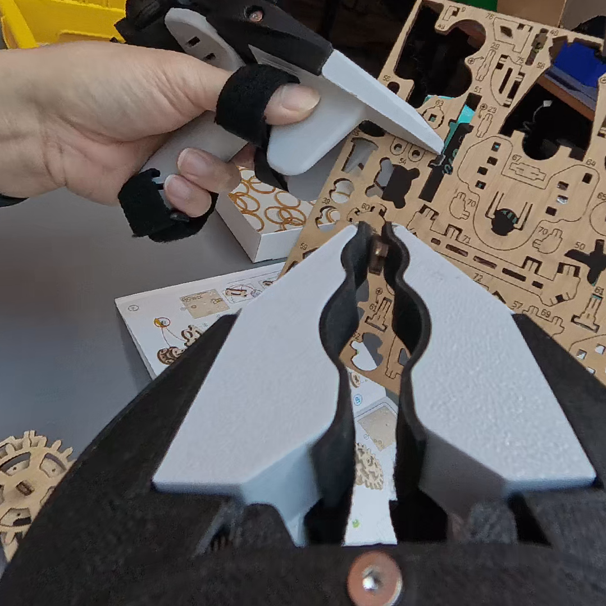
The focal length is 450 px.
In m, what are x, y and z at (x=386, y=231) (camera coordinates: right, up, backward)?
(0.024, 0.020, -0.123)

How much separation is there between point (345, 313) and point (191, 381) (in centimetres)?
3.6

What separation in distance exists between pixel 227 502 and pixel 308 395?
20mm

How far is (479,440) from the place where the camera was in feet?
0.222

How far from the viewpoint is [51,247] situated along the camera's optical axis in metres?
0.363

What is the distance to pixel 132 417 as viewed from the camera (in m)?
0.082

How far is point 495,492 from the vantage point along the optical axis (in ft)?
0.204

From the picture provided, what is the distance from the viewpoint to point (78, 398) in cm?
29.5

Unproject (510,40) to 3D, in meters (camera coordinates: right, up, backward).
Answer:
(0.098, 0.124, -0.190)

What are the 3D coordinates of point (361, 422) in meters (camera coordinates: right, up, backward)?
(0.044, -0.083, -0.323)

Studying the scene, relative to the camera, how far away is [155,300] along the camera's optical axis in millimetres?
352

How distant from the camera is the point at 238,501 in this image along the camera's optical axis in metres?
0.068

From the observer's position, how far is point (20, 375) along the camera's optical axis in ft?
0.974

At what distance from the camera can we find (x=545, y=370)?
7.6 cm
